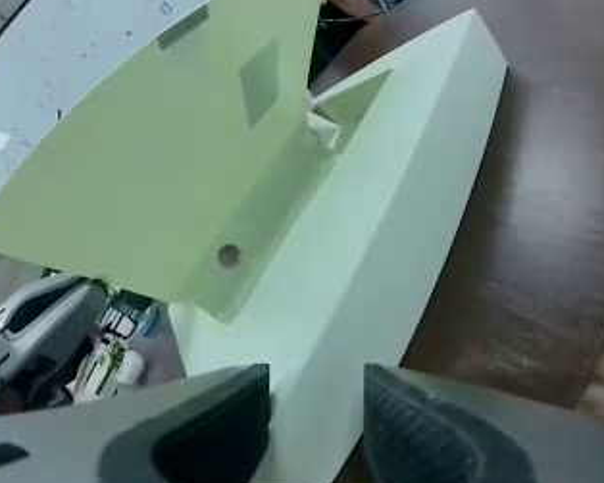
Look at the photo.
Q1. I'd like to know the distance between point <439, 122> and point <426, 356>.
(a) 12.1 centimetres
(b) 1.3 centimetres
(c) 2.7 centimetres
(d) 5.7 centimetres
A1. (a)

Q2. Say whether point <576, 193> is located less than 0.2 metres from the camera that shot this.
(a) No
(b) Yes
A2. (b)

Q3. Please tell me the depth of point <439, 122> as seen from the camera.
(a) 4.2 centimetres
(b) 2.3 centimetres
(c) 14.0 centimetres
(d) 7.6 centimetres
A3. (c)

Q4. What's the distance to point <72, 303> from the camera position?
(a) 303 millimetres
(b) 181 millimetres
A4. (b)

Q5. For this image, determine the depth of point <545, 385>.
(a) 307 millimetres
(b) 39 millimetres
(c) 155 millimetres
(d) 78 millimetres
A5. (d)

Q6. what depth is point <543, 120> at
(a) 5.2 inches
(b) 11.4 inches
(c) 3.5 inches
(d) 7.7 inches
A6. (a)

